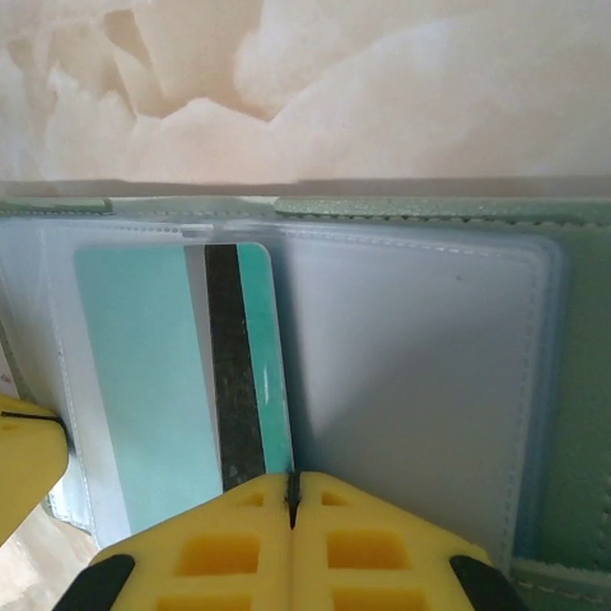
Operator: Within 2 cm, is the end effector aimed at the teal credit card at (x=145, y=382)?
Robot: no
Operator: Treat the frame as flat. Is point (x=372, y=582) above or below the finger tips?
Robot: below
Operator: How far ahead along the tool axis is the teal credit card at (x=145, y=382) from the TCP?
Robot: 28 mm
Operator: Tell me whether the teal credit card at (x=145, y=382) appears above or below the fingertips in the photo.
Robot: above
